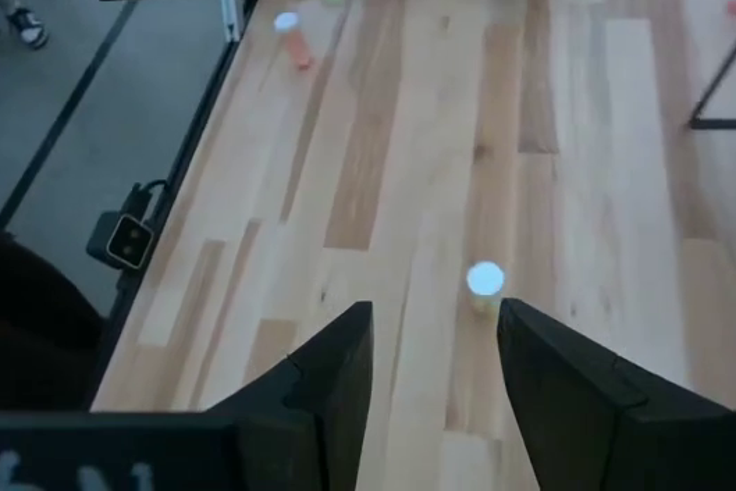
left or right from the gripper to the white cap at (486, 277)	right
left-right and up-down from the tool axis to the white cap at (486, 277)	right: 6 cm / down: 8 cm
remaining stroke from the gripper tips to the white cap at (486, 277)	20 cm
